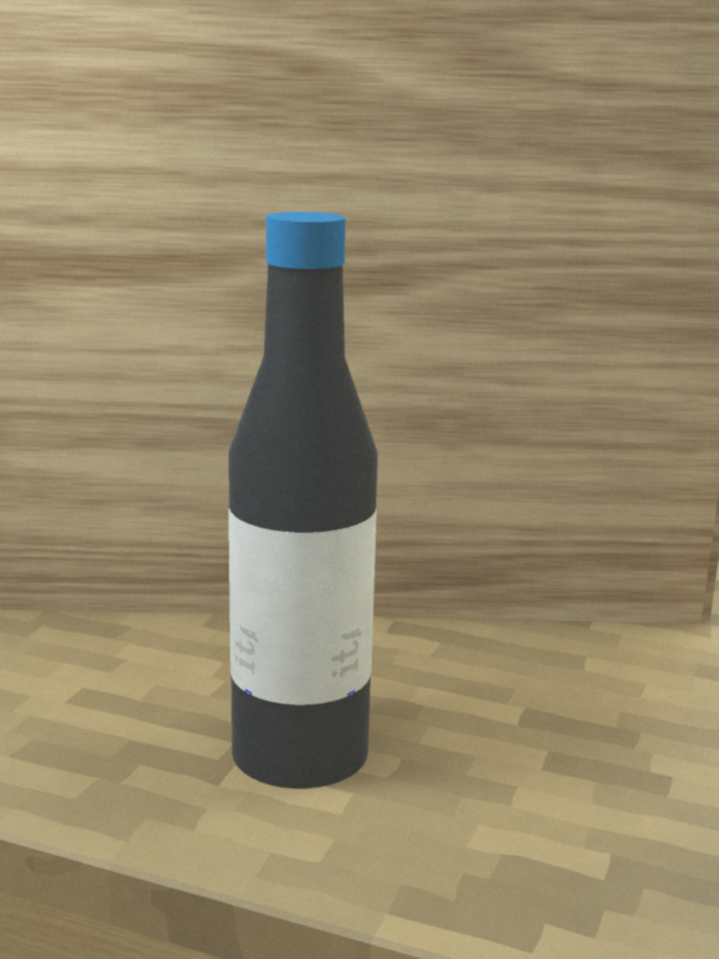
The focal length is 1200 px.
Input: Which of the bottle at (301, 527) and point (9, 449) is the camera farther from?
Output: I'd go with point (9, 449).
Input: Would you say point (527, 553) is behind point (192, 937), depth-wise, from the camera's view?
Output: Yes.
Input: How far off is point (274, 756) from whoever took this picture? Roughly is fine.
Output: Approximately 497 millimetres.
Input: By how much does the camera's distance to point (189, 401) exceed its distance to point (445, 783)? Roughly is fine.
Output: 106 millimetres more distance.
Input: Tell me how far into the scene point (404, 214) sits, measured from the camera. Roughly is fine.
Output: Looks like 582 millimetres.
